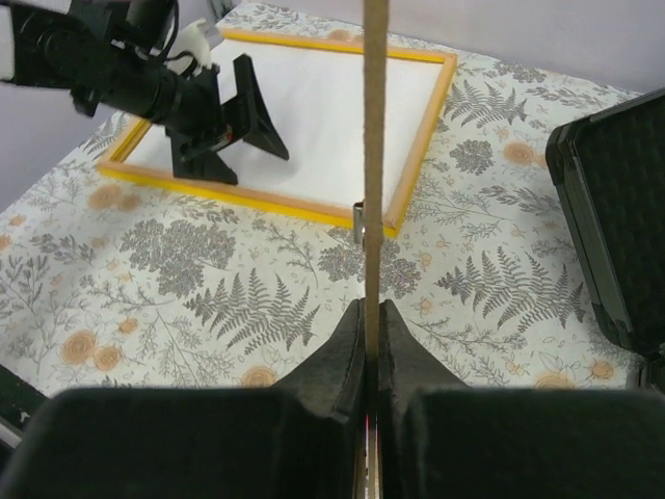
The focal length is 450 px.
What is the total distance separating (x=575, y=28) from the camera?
58.7cm

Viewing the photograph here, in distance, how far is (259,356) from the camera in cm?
47.9

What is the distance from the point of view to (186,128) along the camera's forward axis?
49.3cm

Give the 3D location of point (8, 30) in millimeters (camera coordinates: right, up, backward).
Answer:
(-224, 152, -335)

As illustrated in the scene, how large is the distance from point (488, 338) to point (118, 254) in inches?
17.92

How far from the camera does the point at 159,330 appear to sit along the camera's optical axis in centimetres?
51.6

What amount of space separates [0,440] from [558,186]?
59.5cm

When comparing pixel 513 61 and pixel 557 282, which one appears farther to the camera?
pixel 513 61

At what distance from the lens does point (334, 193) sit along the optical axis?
0.579 metres

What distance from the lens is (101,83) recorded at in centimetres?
39.8

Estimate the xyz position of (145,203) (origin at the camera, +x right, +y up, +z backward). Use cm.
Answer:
(-24.7, 6.2, -62.6)

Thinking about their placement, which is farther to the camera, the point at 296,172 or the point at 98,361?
the point at 296,172

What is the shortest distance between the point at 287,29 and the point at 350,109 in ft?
0.833

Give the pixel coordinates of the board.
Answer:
[375,155]

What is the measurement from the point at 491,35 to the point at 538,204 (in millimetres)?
302

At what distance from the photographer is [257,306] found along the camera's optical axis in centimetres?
51.1

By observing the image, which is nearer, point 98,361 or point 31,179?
point 98,361

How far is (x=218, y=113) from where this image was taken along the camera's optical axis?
49.5 cm
